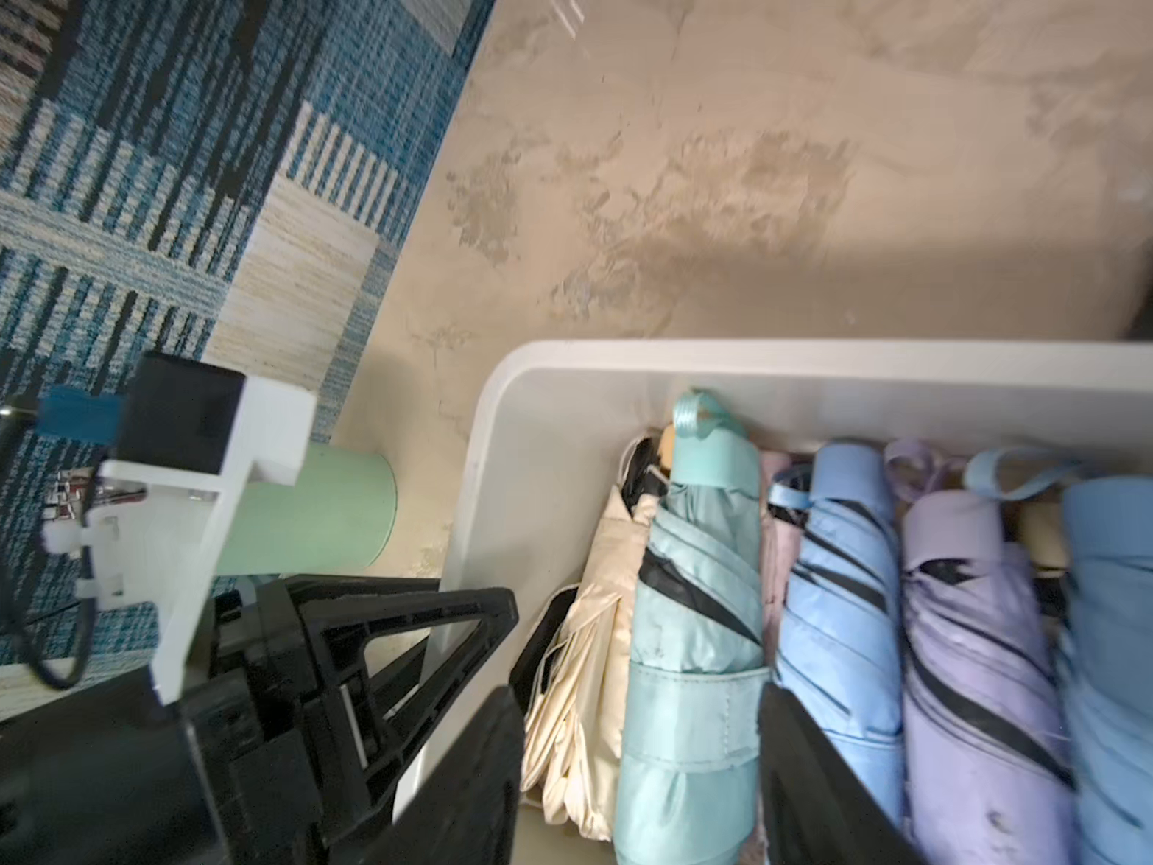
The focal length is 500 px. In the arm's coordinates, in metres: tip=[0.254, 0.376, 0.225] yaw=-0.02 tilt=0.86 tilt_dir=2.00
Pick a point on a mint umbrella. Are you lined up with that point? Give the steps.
Mint umbrella: pixel (699, 614)
Going straight down, the gripper lands at: (775, 658)
Error right in the picture ≈ -0.022 m
Error up in the picture ≈ 0.016 m
Picture right, in the arm's axes = (cos(yaw), sin(yaw)) = (cos(-0.02), sin(-0.02)) = (1.000, -0.020)
Picture up, in the arm's axes = (-sin(yaw), cos(yaw)) = (0.020, 1.000)
Move = error right · picture right + error up · picture up = -0.022 · (1.000, -0.020) + 0.016 · (0.020, 1.000) = (-0.022, 0.016) m
Target = tip + move = (0.254, 0.376) + (-0.022, 0.016) = (0.232, 0.392) m
Distance to move = √((-0.022)² + 0.016²) = 0.027 m
Lined up (within 0.02 m)? 0.027 ≥ 0.02, so no
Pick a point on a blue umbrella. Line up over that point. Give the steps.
Blue umbrella: pixel (844, 598)
Going straight down, the gripper lands at: (775, 658)
Error right in the picture ≈ 0.028 m
Error up in the picture ≈ 0.022 m
Picture right, in the arm's axes = (cos(yaw), sin(yaw)) = (cos(-0.02), sin(-0.02)) = (1.000, -0.020)
Picture up, in the arm's axes = (-sin(yaw), cos(yaw)) = (0.020, 1.000)
Move = error right · picture right + error up · picture up = 0.028 · (1.000, -0.020) + 0.022 · (0.020, 1.000) = (0.028, 0.021) m
Target = tip + move = (0.254, 0.376) + (0.028, 0.021) = (0.282, 0.397) m
Distance to move = √(0.028² + 0.021²) = 0.035 m
Already lined up (within 0.02 m)? 0.035 ≥ 0.02, so no
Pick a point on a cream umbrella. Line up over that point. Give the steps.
Cream umbrella: pixel (592, 614)
Going straight down, the gripper lands at: (775, 658)
Error right in the picture ≈ -0.082 m
Error up in the picture ≈ 0.013 m
Picture right, in the arm's axes = (cos(yaw), sin(yaw)) = (cos(-0.02), sin(-0.02)) = (1.000, -0.020)
Picture up, in the arm's axes = (-sin(yaw), cos(yaw)) = (0.020, 1.000)
Move = error right · picture right + error up · picture up = -0.082 · (1.000, -0.020) + 0.013 · (0.020, 1.000) = (-0.082, 0.015) m
Target = tip + move = (0.254, 0.376) + (-0.082, 0.015) = (0.172, 0.391) m
Distance to move = √((-0.082)² + 0.015²) = 0.083 m
Already lined up (within 0.02 m)? 0.083 ≥ 0.02, so no
